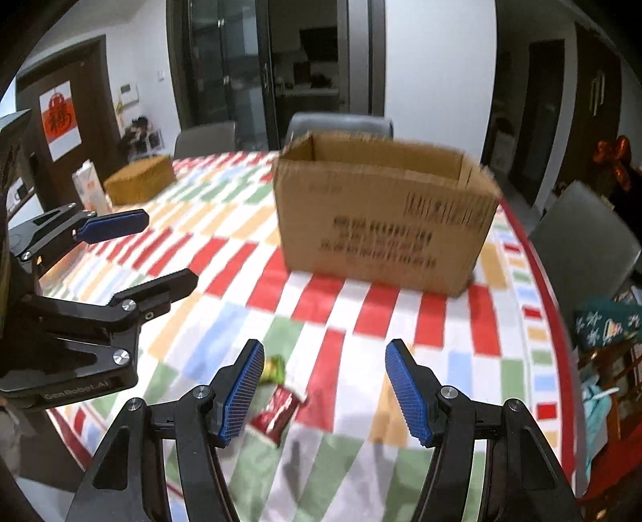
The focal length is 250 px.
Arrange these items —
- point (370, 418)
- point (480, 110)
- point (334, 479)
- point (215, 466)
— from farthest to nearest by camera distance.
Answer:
point (480, 110), point (370, 418), point (334, 479), point (215, 466)

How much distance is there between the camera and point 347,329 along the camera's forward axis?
26.9 centimetres

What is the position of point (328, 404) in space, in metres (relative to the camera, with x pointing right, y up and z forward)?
(0.003, -0.120, 0.210)

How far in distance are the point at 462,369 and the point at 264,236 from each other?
34.1 cm

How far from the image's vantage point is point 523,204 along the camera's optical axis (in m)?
2.016

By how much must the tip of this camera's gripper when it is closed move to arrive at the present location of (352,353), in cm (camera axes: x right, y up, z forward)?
(2.8, -4.4, 11.8)

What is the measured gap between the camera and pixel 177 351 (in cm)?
24.9

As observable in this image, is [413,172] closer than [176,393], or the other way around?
[176,393]

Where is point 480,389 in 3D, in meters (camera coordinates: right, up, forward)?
(0.164, -0.119, 0.204)

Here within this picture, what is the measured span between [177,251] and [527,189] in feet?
10.753

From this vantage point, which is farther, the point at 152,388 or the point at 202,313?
the point at 202,313

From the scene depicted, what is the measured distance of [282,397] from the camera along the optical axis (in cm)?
20.0

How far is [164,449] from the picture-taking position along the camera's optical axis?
0.164 meters

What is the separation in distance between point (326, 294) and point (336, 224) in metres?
0.091

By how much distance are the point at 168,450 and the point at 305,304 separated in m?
0.234

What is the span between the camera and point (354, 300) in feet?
0.967

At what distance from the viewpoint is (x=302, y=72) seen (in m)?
2.717

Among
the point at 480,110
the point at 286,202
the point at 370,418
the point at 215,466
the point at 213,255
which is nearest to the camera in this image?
the point at 215,466

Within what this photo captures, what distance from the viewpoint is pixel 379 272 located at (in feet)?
0.951

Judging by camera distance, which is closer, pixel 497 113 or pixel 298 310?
pixel 298 310

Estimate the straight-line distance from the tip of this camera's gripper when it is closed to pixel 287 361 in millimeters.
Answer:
131

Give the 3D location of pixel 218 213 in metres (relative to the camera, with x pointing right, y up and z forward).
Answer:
(-0.216, 0.130, 0.461)

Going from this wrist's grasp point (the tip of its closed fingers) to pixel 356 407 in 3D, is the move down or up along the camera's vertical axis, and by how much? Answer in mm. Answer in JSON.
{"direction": "down", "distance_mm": 86}

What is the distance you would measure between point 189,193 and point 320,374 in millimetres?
565

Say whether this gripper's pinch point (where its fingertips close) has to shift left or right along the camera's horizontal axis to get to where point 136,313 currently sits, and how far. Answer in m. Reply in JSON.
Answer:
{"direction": "left", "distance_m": 0.088}

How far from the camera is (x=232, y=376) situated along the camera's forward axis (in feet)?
0.288

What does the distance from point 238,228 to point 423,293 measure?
32.0cm
